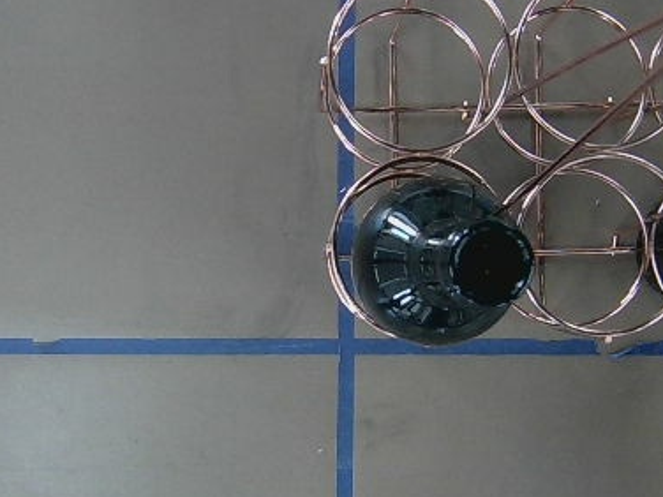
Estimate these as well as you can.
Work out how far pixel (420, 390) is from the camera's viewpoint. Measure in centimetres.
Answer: 49.3 centimetres
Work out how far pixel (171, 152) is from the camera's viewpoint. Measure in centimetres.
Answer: 49.6 centimetres
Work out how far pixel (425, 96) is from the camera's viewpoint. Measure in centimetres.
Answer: 49.9 centimetres
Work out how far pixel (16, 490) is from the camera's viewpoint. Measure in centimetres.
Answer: 48.9 centimetres
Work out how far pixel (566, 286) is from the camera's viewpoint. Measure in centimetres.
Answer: 49.5 centimetres
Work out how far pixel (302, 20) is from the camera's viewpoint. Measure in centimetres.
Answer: 49.9 centimetres
